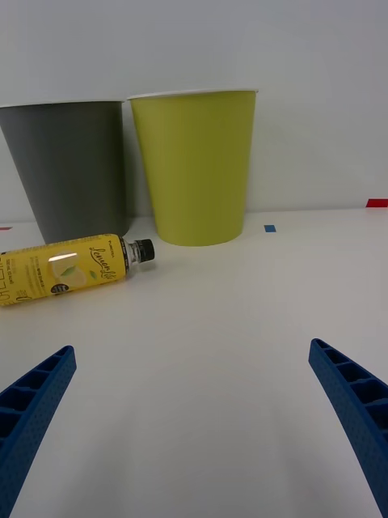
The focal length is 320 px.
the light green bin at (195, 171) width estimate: 169mm.
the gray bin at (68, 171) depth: 483mm.
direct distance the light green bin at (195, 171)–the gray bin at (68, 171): 194mm.
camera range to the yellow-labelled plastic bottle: 385mm.
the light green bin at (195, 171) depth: 472mm.
